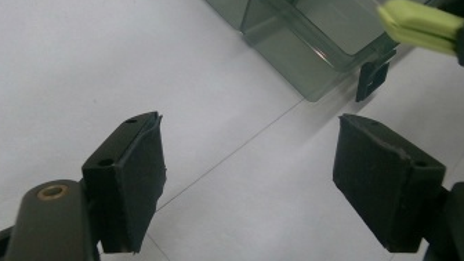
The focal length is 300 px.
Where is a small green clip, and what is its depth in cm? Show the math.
Location: (420, 26)
Endpoints: (379, 13), (454, 36)
Size in pixels = sqrt((454 - 379)^2 + (36 - 13)^2) = 78 px
True size ≈ 3.0 cm
Depth = focal length * true size / size in pixels = 300 * 3.0 / 78 = 11.5 cm
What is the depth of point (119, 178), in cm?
7.4
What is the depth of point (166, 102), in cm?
15.7
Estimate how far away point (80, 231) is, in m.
0.062
